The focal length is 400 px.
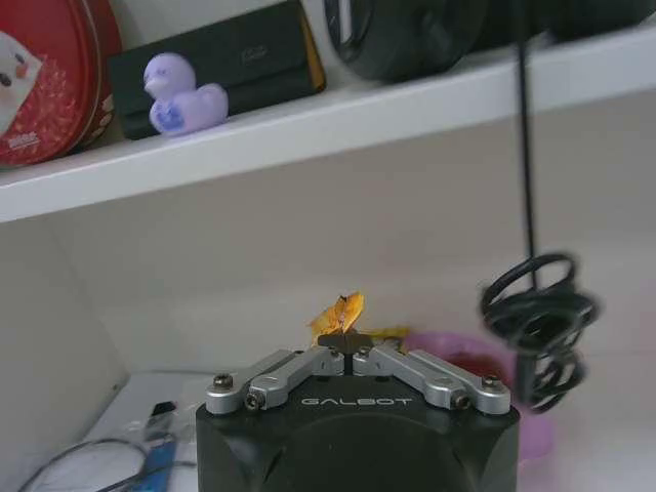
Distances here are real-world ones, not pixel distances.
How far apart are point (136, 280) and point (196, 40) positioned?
14.62 inches

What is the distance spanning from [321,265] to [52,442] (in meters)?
0.425

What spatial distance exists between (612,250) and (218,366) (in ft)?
1.779

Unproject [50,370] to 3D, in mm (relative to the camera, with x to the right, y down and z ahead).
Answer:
(-368, 164, 535)

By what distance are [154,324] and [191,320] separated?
0.211 feet

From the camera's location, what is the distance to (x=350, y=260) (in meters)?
0.507

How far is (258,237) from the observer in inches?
20.27

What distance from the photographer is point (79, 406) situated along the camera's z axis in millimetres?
569

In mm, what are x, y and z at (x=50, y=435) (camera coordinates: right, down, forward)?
(-361, 247, 526)

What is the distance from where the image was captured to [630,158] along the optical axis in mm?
401

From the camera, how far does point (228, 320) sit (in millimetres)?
579

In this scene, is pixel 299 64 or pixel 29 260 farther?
pixel 29 260

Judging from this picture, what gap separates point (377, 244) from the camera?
0.493m

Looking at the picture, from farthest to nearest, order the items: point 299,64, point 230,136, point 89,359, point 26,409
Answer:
point 89,359 → point 26,409 → point 299,64 → point 230,136

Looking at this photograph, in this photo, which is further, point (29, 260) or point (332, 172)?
point (29, 260)

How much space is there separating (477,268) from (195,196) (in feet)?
1.170

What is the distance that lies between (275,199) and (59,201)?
0.268 m

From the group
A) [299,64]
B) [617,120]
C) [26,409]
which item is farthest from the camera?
[26,409]

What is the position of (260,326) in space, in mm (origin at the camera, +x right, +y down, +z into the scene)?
(-90, 111, 574)

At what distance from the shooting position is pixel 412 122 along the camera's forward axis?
0.604 feet

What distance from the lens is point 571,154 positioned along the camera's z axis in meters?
0.411

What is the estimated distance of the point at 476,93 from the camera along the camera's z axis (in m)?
0.172

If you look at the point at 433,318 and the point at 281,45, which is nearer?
the point at 281,45
